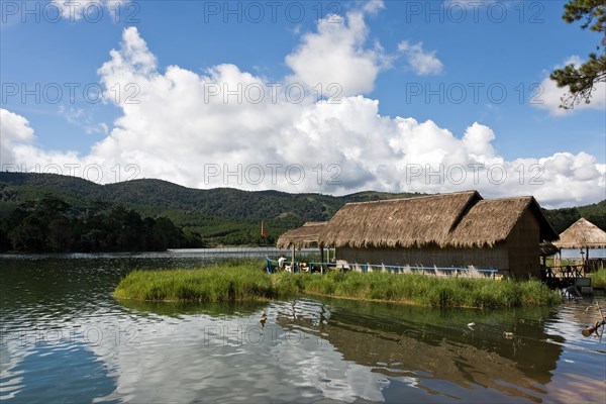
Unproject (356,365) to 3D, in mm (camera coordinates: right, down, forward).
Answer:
(1433, 4408, 12516)

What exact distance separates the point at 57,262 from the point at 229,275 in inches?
1769

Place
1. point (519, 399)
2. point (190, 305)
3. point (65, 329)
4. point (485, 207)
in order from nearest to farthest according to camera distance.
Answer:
point (519, 399) < point (65, 329) < point (190, 305) < point (485, 207)

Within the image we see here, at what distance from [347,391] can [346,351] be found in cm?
352

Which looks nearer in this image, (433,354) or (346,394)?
(346,394)

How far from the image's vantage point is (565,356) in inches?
519

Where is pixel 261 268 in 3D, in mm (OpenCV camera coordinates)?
(-3181, 5021, 35156)

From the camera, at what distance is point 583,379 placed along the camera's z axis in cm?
1106

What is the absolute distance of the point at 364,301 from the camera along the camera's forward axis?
2391 cm

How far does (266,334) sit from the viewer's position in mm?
16125

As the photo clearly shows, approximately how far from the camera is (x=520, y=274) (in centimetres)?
2588

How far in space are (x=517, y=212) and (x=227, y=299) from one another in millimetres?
16157

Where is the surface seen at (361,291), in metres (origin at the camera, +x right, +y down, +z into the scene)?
(3.09, 4.76, 24.66)

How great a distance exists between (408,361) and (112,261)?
61.4 metres

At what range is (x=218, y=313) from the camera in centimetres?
2039

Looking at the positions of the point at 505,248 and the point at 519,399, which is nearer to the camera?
the point at 519,399

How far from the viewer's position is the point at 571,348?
13.9 metres

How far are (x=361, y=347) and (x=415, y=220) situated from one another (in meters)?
15.9

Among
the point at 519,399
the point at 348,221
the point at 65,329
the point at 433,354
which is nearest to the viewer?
the point at 519,399

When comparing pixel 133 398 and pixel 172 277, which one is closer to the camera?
pixel 133 398

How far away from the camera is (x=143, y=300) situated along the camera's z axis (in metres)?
24.2

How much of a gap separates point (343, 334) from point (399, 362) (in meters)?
3.75

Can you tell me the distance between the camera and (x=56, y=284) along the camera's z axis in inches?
1325
